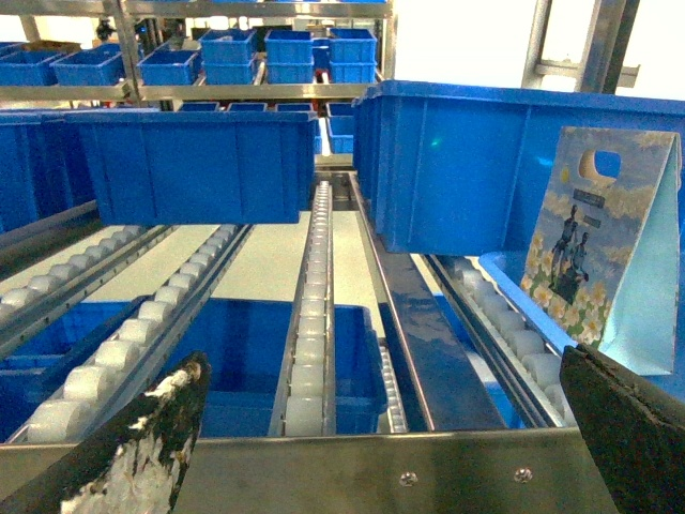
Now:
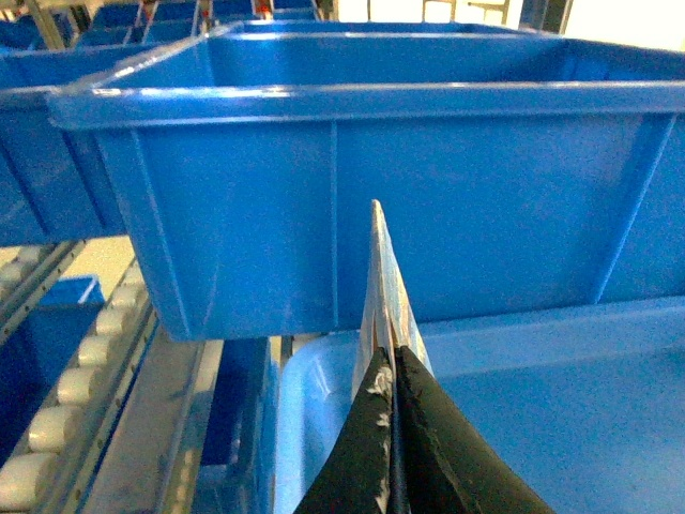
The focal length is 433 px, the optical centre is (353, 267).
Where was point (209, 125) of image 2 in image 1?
[466, 103]
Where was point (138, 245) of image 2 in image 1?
[401, 174]
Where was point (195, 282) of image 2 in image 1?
[424, 204]
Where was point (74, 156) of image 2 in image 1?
[281, 162]
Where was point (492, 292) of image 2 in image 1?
hidden
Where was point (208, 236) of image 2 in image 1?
[442, 172]
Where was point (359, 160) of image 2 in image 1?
[538, 131]
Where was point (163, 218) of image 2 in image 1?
[422, 157]
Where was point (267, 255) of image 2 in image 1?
[472, 189]
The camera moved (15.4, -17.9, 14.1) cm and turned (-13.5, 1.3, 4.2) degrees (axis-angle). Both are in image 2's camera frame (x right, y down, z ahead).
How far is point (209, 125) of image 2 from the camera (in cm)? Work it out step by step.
Same point in image 1: (466, 103)
Lens distortion: small
Without the rotation = (466, 103) rotated by (13.5, -1.3, -4.2) degrees = (452, -35)
Parallax in x = 452 − 209 = 243 px
Pixels from centre = 452 − 353 = 99 px
Depth = (focal length × move right − pixels from centre × move ahead) ÷ parallax = (433 × 15.4 − 99 × 14.1) ÷ 243 = (6668.2 − 1395.9) ÷ 243 = 5272.3 ÷ 243 = 21.7 cm
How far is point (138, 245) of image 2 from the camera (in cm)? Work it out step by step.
Same point in image 1: (401, 174)
Lens distortion: small
Without the rotation = (401, 174) rotated by (13.5, -1.3, -4.2) degrees = (383, 56)
Parallax in x = 383 − 138 = 245 px
Pixels from centre = 383 − 353 = 30 px
Depth = (focal length × move right − pixels from centre × move ahead) ÷ parallax = (433 × 15.4 − 30 × 14.1) ÷ 245 = (6668.2 − 423) ÷ 245 = 6245.2 ÷ 245 = 25.5 cm
